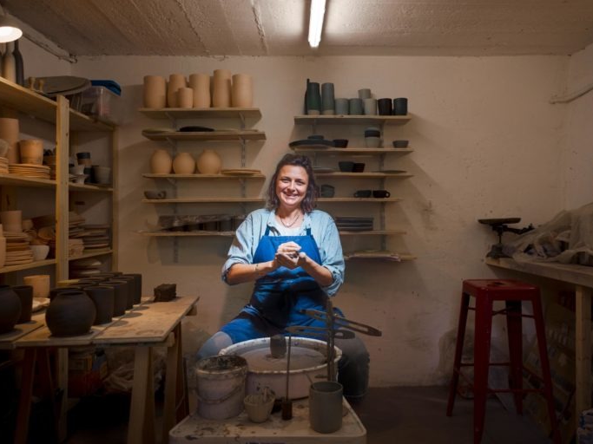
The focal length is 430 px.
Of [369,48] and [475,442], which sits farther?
[369,48]

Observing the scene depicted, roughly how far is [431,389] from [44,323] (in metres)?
2.87

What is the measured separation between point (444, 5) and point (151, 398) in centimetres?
287

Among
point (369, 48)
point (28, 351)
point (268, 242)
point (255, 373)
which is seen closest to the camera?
point (255, 373)

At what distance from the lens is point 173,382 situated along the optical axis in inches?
92.8

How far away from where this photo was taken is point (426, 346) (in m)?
3.59

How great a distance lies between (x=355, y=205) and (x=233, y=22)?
165 centimetres

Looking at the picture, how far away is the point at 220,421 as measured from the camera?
1457mm

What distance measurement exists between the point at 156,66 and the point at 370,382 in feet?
10.5

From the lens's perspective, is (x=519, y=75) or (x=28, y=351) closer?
(x=28, y=351)

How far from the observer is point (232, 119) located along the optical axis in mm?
3562

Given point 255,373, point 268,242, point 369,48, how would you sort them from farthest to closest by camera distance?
point 369,48 → point 268,242 → point 255,373

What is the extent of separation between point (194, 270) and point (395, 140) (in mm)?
1993

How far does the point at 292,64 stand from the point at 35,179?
6.90 ft

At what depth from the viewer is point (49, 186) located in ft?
9.90

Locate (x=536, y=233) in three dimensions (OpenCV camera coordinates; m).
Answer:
(1.72, 0.08, 3.03)

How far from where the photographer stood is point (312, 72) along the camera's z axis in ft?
11.6

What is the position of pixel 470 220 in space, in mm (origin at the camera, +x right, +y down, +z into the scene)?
(1464, -11, 3584)

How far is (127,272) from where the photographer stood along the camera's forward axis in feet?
11.8

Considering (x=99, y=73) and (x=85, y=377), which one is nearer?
(x=85, y=377)

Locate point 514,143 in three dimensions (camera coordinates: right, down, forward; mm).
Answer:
(1830, -660, 3567)

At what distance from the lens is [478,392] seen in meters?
2.53

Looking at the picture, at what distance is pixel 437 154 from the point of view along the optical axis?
11.7 ft
